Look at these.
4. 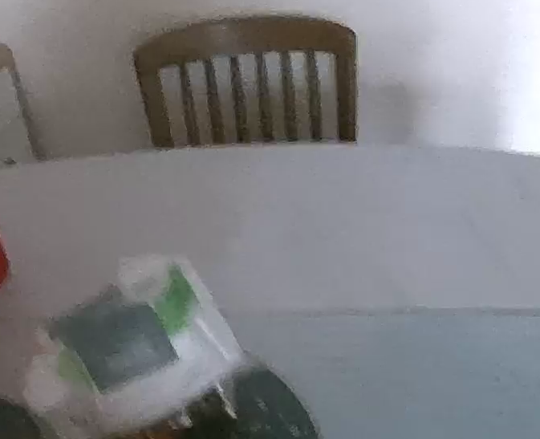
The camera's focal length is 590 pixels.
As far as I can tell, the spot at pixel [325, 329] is 39.7 centimetres from the camera.
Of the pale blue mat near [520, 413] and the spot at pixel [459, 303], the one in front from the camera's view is the pale blue mat near [520, 413].
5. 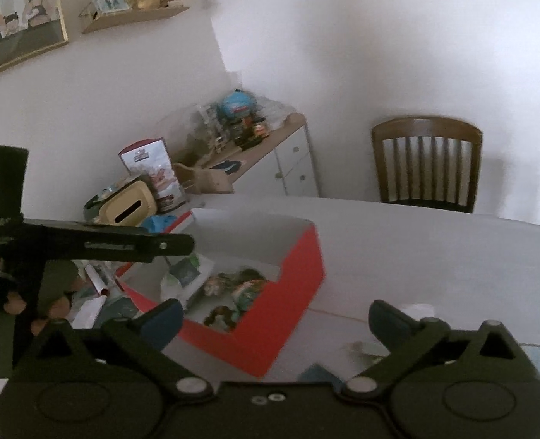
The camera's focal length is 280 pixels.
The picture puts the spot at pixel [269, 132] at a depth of 117.4 centimetres.
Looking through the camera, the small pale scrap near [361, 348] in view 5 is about 30.8 centimetres away.
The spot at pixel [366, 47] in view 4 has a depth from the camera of 126.1 centimetres.
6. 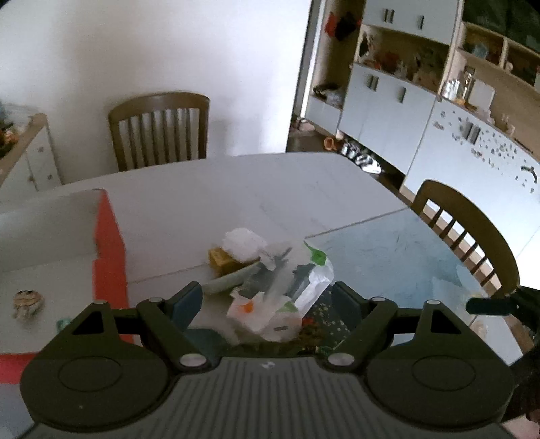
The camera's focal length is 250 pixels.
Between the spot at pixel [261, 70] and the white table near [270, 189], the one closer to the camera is the white table near [270, 189].
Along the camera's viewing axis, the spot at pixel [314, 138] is 275.4 centimetres out.
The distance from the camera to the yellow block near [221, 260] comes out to 31.8 centimetres.
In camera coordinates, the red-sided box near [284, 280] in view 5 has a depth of 36.0 centimetres.
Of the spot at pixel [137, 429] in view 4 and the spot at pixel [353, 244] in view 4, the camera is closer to the spot at pixel [137, 429] in view 4.
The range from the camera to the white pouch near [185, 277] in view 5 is 48.5 centimetres.
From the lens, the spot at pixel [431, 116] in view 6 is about 157.8 centimetres away.
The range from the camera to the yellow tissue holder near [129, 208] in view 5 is 74.4 centimetres.
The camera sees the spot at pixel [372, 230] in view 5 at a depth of 53.3 centimetres.
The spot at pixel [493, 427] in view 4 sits 31.2 centimetres from the camera.
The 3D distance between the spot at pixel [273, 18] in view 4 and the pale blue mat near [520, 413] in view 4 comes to 100.6 centimetres.
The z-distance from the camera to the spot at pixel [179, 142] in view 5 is 99.4 centimetres.
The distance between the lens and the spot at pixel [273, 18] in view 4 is 116.9 centimetres.
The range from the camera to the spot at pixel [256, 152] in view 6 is 141.1 centimetres.
